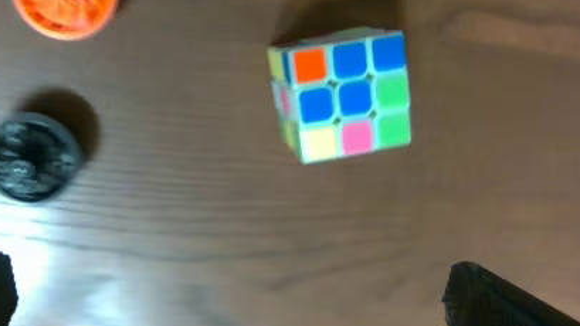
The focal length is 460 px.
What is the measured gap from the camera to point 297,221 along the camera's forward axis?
0.30 metres

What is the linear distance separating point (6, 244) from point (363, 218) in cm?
22.3

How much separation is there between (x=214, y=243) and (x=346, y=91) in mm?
132

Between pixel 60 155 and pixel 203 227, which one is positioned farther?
pixel 203 227

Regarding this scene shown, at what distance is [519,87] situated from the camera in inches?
12.10

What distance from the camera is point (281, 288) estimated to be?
1.021 ft

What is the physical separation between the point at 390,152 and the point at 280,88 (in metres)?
0.09

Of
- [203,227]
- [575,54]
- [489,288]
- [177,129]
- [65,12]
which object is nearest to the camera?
[489,288]

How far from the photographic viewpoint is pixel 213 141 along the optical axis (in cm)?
27.2

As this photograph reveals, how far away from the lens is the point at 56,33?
0.703 ft

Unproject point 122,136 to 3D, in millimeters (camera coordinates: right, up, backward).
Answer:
(-98, 15, -259)

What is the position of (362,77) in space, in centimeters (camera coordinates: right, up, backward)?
(3.4, 4.1, -22.2)

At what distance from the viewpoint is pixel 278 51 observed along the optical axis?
230mm

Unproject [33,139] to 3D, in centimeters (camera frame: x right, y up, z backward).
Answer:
(-13.4, 1.2, -22.5)

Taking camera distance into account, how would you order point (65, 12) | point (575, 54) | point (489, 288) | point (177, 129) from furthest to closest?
point (575, 54), point (177, 129), point (65, 12), point (489, 288)

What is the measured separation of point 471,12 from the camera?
0.28m

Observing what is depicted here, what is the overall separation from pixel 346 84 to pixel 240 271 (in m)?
0.15

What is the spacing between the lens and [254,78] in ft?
0.88

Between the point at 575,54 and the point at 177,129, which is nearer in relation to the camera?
the point at 177,129

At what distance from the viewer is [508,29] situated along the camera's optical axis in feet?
0.96

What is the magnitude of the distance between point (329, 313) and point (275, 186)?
100 mm

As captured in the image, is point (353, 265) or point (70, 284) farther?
point (353, 265)

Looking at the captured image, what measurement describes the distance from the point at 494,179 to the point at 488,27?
98mm
